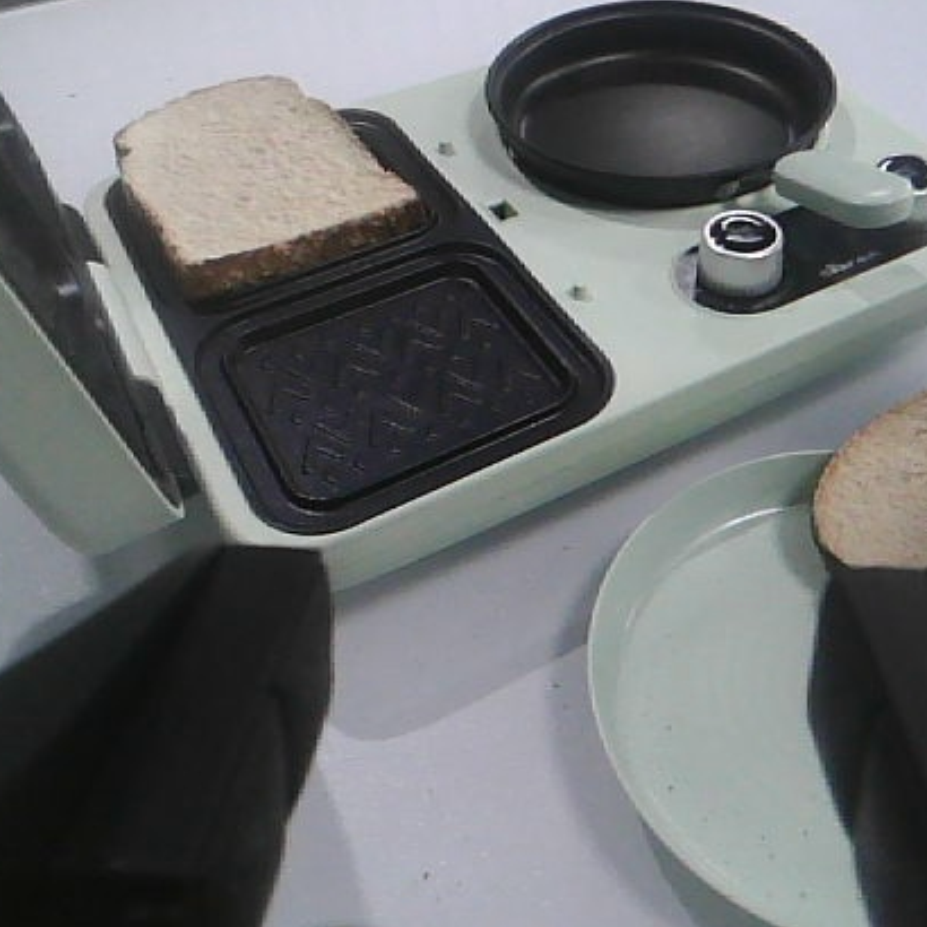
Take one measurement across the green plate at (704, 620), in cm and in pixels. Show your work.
Actual size ≈ 14.8 cm
Opposite edges: (700, 485), (741, 904)
Size in pixels = √((741 - 700)² + (904 - 485)²) = 421 px
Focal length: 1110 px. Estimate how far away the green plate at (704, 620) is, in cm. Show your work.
Depth = focal length · actual size / size in pixels = 1110 · 14.8 / 421 = 39.0 cm
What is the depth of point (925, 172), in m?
0.469
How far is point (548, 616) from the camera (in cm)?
40.5
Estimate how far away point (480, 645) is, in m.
0.397
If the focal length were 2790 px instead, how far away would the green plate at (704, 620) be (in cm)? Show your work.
Depth = focal length · actual size / size in pixels = 2790 · 14.8 / 421 = 98.1 cm
